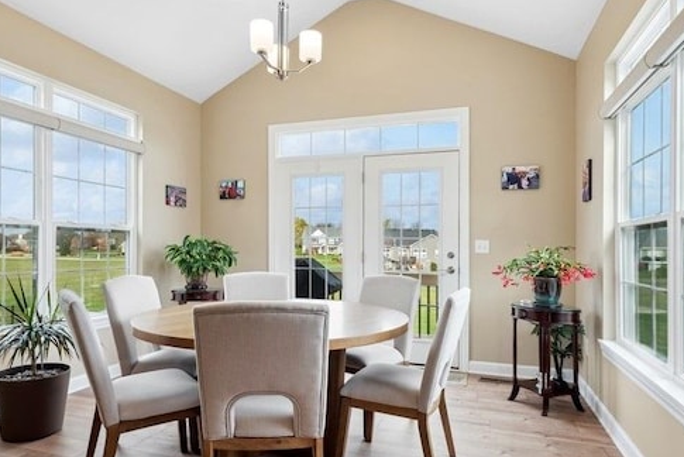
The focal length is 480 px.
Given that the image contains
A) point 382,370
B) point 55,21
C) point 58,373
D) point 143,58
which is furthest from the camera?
point 143,58

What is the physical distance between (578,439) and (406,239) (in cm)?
209

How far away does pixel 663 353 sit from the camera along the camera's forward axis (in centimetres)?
238

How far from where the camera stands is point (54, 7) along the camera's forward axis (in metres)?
3.20

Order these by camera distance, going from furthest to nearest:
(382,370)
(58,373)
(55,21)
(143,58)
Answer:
(143,58), (55,21), (58,373), (382,370)

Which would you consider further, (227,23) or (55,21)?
(227,23)

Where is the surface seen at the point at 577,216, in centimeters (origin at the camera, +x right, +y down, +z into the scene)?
(185, -9, 386)

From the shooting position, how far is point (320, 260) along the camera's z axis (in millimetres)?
4591

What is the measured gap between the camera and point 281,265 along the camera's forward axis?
4691mm

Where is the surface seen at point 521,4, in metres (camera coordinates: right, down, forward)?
(1.26, -1.57, 3.52)

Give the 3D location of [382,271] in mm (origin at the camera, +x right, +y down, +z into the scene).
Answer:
(368, 398, 4373)

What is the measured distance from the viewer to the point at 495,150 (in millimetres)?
4112

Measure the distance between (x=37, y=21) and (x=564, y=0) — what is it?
3522 millimetres

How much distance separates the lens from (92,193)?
12.4 ft

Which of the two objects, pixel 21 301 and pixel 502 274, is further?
pixel 502 274

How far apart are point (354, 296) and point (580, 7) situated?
2778 millimetres

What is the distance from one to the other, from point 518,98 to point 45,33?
360 cm

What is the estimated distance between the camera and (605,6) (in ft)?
10.2

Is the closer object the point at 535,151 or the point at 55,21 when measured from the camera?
the point at 55,21

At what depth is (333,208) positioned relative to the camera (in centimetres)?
455

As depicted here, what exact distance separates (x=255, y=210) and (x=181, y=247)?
0.84 m

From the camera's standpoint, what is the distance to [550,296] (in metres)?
3.29

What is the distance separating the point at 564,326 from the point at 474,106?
1.93 metres
